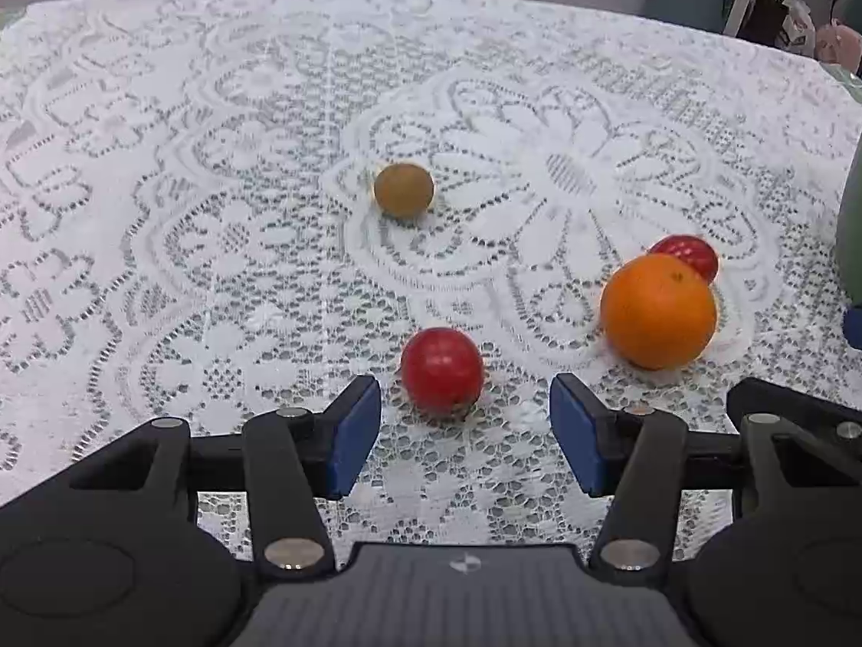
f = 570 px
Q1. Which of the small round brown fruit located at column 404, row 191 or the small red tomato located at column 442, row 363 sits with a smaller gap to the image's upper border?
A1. The small round brown fruit.

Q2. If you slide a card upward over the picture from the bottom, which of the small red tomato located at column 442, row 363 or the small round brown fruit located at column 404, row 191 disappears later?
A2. The small round brown fruit.

